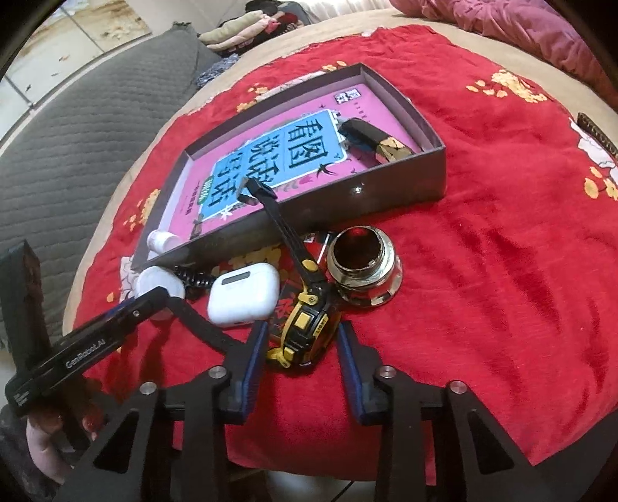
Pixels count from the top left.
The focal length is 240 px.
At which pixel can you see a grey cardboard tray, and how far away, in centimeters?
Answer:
(386, 192), 13.7 centimetres
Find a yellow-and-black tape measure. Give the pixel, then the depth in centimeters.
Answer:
(309, 328), 10.1 centimetres
